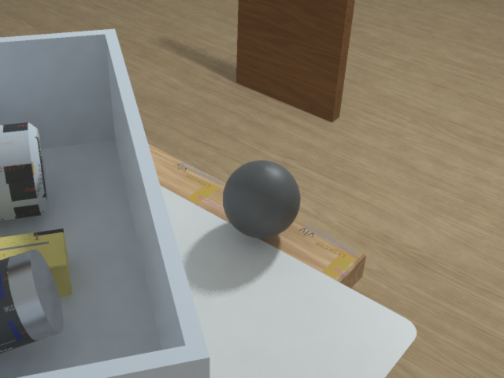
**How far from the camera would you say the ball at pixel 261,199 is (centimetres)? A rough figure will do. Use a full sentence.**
Measured from the camera, the ball at pixel 261,199 is 55 centimetres away.

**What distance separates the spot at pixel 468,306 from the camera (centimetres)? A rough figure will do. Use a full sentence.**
The picture puts the spot at pixel 468,306 at a depth of 156 centimetres.

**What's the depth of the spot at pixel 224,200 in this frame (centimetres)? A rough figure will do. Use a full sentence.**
The camera is separated from the spot at pixel 224,200 by 57 centimetres.

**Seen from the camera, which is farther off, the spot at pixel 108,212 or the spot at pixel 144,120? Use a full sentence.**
Of the spot at pixel 108,212 and the spot at pixel 144,120, the more distant from the viewpoint is the spot at pixel 144,120.

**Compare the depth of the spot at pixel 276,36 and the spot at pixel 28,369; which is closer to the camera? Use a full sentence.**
Between the spot at pixel 276,36 and the spot at pixel 28,369, the one closer to the camera is the spot at pixel 28,369.

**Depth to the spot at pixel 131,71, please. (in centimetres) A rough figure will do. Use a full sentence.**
Measured from the camera, the spot at pixel 131,71 is 242 centimetres away.

